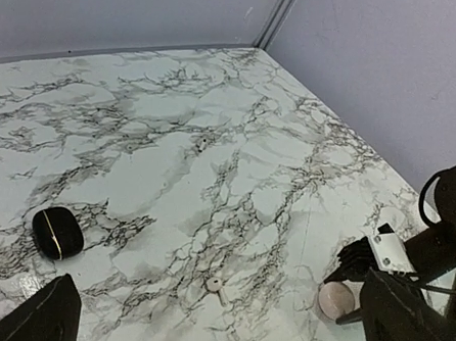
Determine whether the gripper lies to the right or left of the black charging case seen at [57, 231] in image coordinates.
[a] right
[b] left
a
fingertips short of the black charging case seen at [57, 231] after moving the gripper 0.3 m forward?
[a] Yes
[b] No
b
